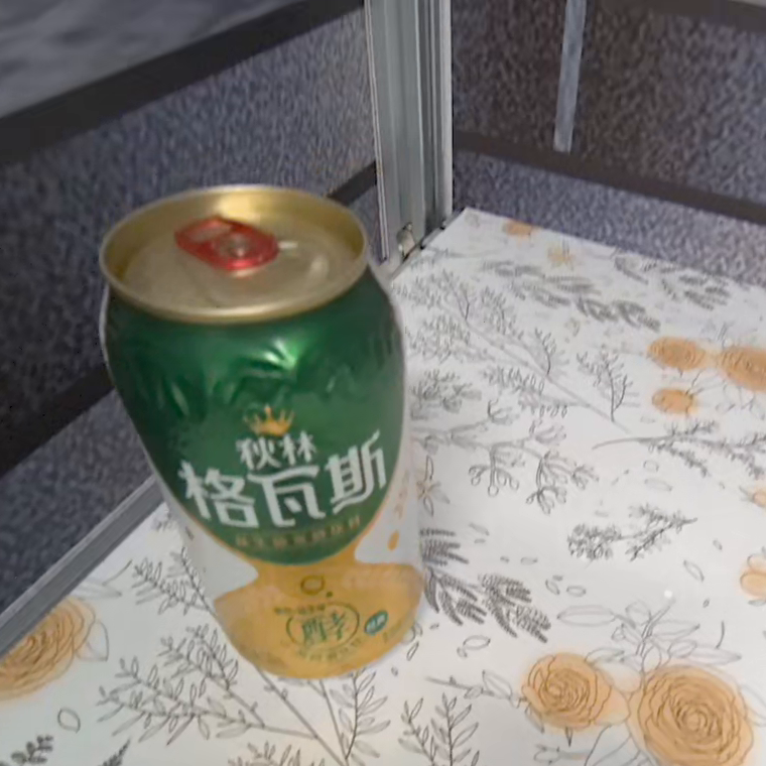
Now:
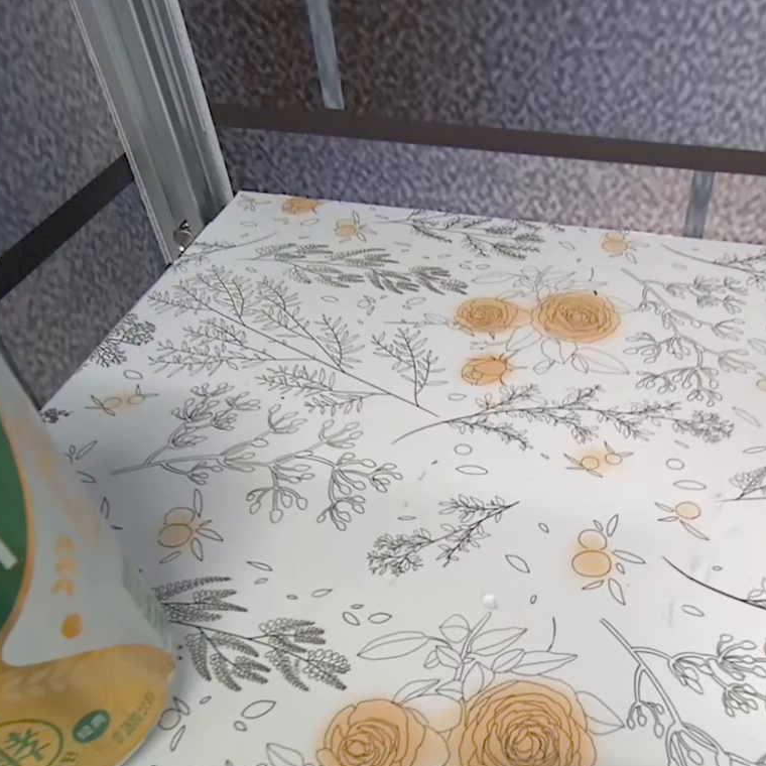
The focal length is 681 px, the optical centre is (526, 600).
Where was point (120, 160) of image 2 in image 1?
[370, 166]
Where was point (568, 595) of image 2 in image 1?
[736, 605]
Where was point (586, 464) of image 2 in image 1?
[757, 498]
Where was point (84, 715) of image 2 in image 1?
[375, 612]
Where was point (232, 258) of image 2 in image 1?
[460, 266]
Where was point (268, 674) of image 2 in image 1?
[484, 617]
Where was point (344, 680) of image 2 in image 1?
[545, 635]
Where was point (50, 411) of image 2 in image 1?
hidden
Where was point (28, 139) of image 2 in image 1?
[316, 141]
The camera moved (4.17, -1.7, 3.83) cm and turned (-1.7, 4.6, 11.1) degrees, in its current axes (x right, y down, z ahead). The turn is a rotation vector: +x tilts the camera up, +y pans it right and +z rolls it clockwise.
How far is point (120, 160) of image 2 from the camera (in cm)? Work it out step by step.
Match in image 1: (370, 166)
Lens distortion: small, but non-square pixels can throw off triangulation
Depth by eye: about 36.0 cm
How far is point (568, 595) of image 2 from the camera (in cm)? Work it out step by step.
Match in image 1: (736, 605)
Lens distortion: small
Corrected for the turn = (736, 605) rotated by (1.7, -4.6, -11.1) degrees = (673, 551)
Parallax in x = 673 - 568 = 105 px
Pixels from centre = 673 - 526 = 147 px
Depth = (focal length * move right - pixels from centre * move ahead) / parallax = (681 * 4.17 - 147 * 3.83) / 105 = (2839.77 - 563.01) / 105 = 2276.76 / 105 = 21.7 cm
